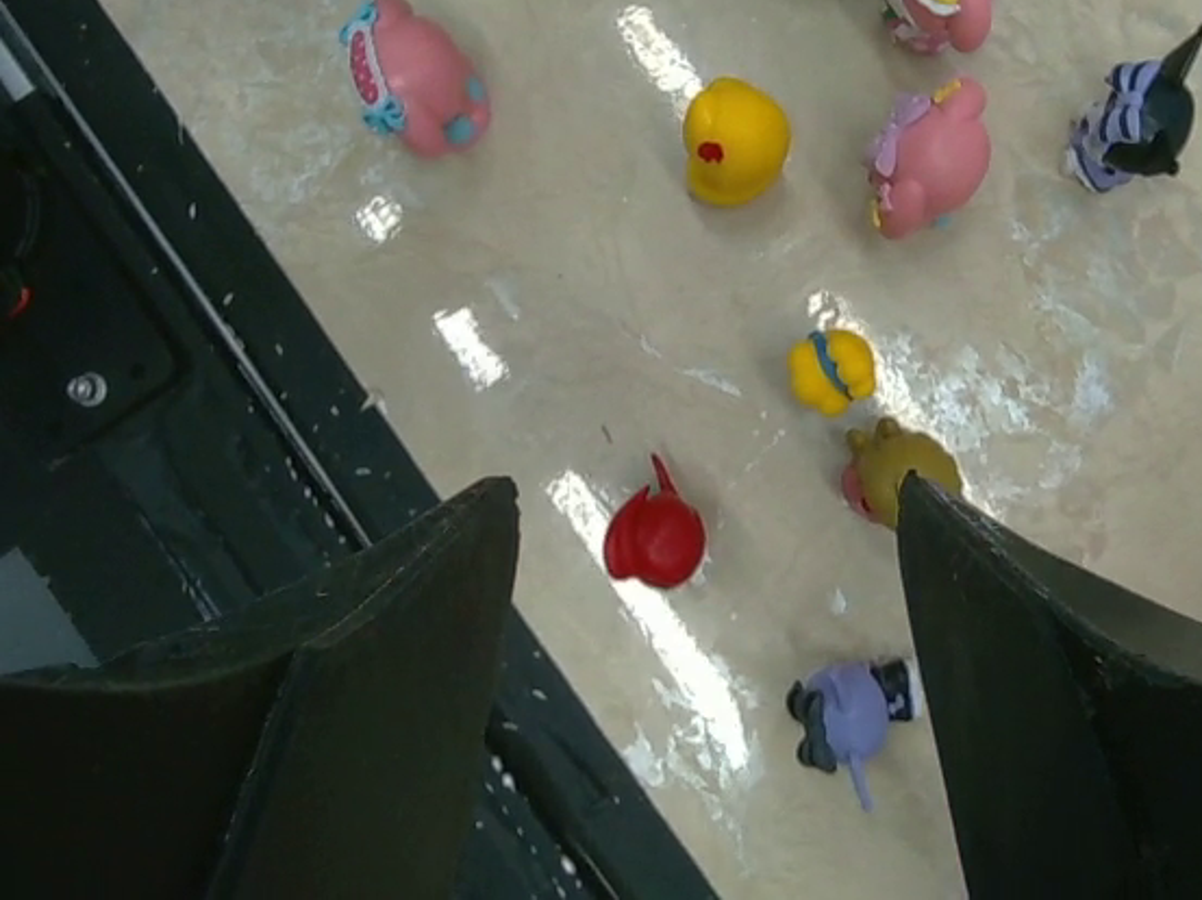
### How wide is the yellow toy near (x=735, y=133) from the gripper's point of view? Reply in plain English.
Approximately 3.7cm.

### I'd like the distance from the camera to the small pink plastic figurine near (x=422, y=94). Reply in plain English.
29.5cm from the camera.

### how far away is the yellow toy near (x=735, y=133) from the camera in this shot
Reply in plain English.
It's 28.9cm away.

